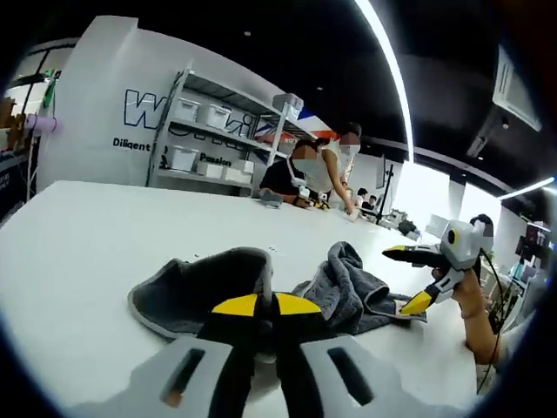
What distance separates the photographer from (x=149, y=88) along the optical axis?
65.17 inches

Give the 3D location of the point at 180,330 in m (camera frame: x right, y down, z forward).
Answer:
(-0.091, 0.116, 0.133)

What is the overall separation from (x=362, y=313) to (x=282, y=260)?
23.1 centimetres

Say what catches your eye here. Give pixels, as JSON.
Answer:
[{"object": "white counter", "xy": [78, 235]}]

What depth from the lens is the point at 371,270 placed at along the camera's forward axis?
47.8 cm

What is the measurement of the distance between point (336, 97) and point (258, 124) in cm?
190.6

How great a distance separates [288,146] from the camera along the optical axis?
3.509 metres

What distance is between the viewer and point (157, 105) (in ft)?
6.175

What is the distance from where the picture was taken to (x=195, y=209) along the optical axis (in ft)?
1.983

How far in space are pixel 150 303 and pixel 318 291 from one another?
0.676ft

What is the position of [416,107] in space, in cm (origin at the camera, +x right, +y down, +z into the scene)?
(282.2, -204.0, 238.0)

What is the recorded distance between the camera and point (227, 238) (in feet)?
1.480

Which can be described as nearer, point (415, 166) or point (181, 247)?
point (181, 247)

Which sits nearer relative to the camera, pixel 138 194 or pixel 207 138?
pixel 138 194

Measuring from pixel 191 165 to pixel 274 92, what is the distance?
2.469m

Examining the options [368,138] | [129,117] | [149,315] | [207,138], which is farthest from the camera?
[368,138]

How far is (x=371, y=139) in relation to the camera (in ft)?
17.547

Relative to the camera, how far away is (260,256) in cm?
15.0
